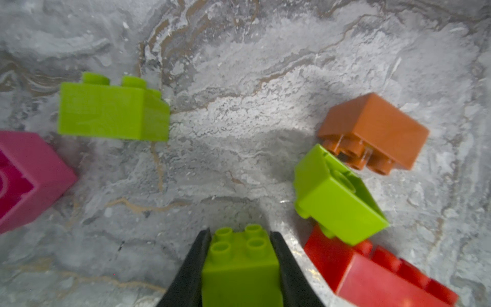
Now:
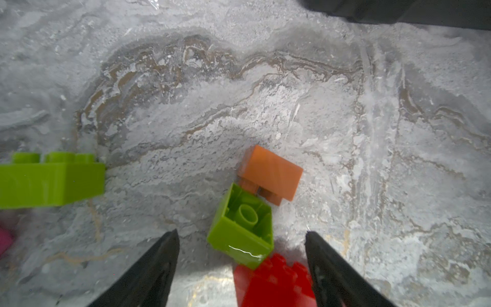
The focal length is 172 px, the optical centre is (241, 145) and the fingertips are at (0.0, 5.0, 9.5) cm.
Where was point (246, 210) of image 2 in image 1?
[340, 176]
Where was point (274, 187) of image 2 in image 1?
[389, 149]
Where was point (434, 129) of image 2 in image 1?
out of view
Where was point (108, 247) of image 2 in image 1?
[171, 199]
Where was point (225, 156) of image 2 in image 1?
[304, 113]
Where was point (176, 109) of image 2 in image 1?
[250, 50]
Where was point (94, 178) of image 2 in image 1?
[162, 120]
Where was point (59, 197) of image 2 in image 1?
[137, 129]
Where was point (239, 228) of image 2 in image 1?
[349, 193]
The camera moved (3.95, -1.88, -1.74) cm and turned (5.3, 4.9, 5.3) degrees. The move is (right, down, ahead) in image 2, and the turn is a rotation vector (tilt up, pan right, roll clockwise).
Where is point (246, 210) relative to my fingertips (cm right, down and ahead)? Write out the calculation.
In image 1: (340, 176)
Lens distortion: small
Without the rotation = (340, 176) rotated by (-5.3, -4.9, -5.3) degrees = (326, 182)
Parallax in x = 326 - 246 = 80 px
Pixels from centre = 326 - 241 = 85 px
Depth = (focal length * move right - pixels from centre * move ahead) / parallax = (172 * 3.95 - 85 * (-1.74)) / 80 = (679.4 - (-147.9)) / 80 = 827.3 / 80 = 10.3 cm
Right of the camera: about 0.2 cm
Down from the camera: about 3.7 cm
Offset = (right, down, depth) - fingertips = (0.2, 3.7, 10.3) - (0.0, 5.0, 9.5) = (0.2, -1.3, 0.8) cm
Would the fingertips close on that exact spot? maybe
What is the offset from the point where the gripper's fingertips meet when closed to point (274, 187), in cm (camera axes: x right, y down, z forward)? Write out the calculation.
In image 1: (389, 149)
Lens distortion: small
Without the rotation = (389, 149) rotated by (-5.3, -4.9, -5.3) degrees = (366, 152)
Parallax in x = 366 - 274 = 92 px
Pixels from centre = 366 - 241 = 125 px
Depth = (focal length * move right - pixels from centre * move ahead) / parallax = (172 * 3.95 - 125 * (-1.74)) / 92 = (679.4 - (-217.5)) / 92 = 896.9 / 92 = 9.7 cm
Right of the camera: about 1.9 cm
Down from the camera: about 2.2 cm
Offset = (right, down, depth) - fingertips = (1.9, 2.2, 9.7) - (0.0, 5.0, 9.5) = (1.9, -2.8, 0.2) cm
Would the fingertips close on that exact spot? no
